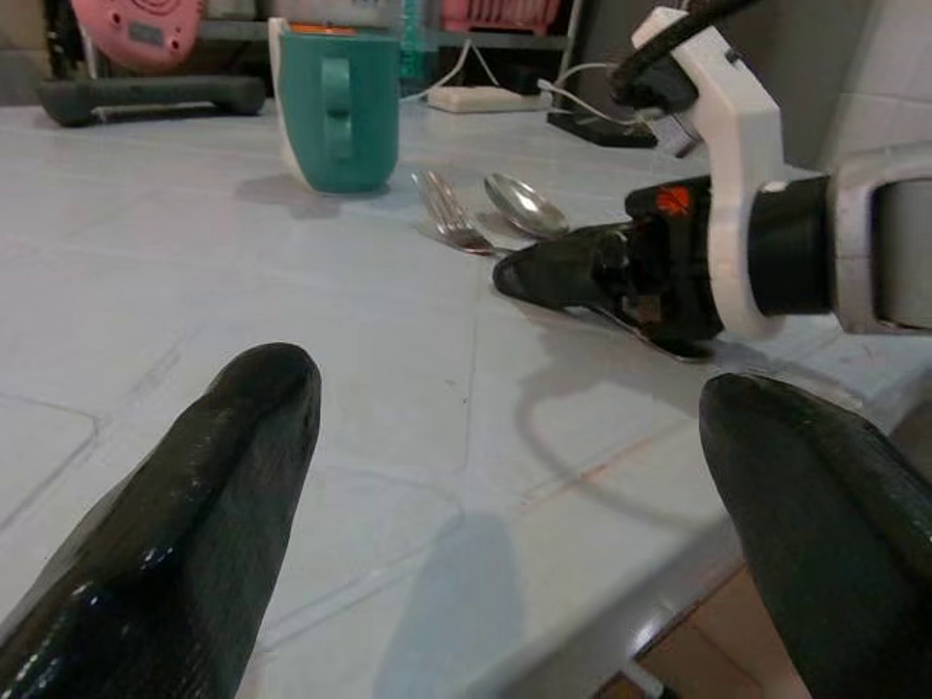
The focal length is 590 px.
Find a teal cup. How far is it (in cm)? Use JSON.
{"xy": [335, 79], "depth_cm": 33.0}
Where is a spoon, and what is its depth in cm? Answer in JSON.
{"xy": [529, 211], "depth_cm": 34.6}
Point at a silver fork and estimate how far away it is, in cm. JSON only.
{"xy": [457, 229], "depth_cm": 32.9}
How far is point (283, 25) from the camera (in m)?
0.345
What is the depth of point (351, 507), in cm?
15.5
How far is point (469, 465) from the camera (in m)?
0.172
